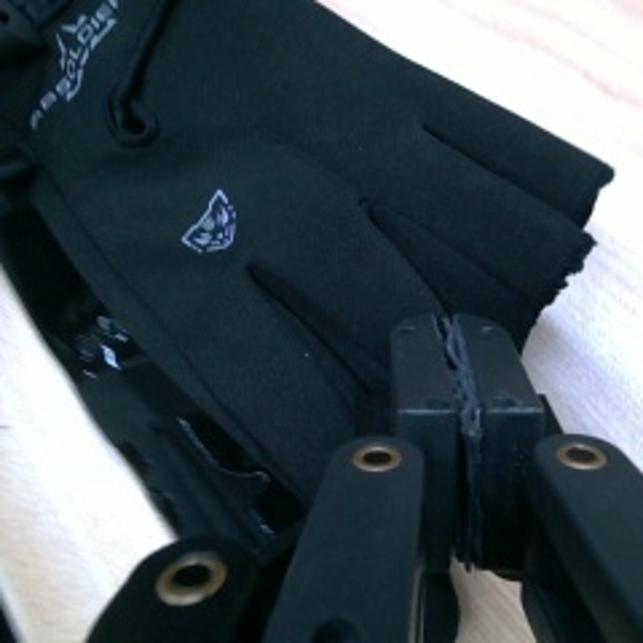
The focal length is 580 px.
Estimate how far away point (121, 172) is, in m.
0.177
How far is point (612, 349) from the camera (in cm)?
15.6
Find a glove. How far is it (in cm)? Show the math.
Pixel: (218, 108)
Endpoints: (126, 328), (397, 58)
Size in the image = √((397 - 126)² + (328 - 58)²) = 383 px
Real size ≈ 10.7 cm
Depth = focal length × real size / size in the image = 580 × 10.7 / 383 = 16.2 cm
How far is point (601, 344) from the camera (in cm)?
15.7
